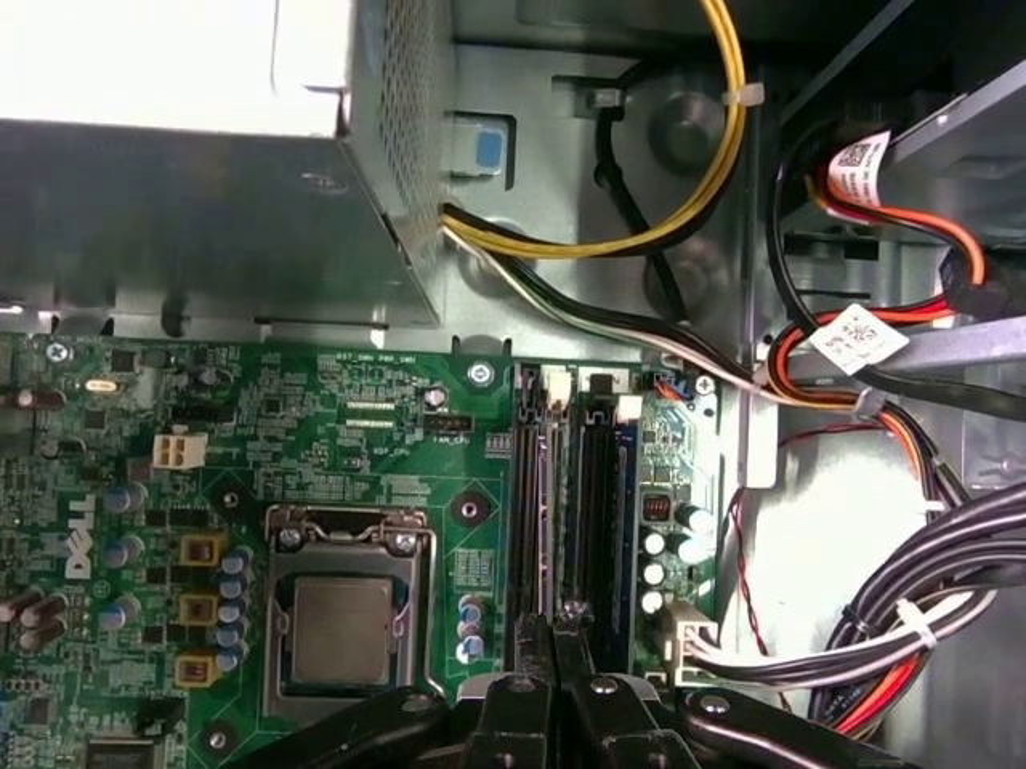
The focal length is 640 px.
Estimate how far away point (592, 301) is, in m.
0.216
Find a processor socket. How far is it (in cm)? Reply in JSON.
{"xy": [345, 616], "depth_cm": 19.4}
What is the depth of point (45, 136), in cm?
6.5
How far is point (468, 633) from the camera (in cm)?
20.0
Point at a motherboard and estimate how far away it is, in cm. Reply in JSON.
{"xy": [290, 434], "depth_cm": 20.1}
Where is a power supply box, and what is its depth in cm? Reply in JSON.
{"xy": [194, 178], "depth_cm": 7.6}
